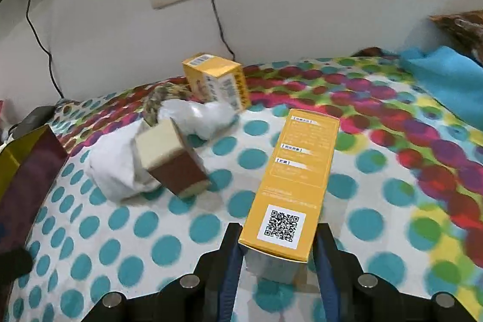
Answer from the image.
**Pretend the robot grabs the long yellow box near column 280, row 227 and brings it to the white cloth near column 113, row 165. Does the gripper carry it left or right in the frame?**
left

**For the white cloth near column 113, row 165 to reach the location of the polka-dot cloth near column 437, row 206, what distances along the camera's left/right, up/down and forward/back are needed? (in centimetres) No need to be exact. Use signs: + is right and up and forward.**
(24, -3, -3)

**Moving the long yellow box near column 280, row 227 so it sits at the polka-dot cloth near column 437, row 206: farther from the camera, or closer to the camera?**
farther

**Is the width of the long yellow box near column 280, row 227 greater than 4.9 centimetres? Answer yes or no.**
No

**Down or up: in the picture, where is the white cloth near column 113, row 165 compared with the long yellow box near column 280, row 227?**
up

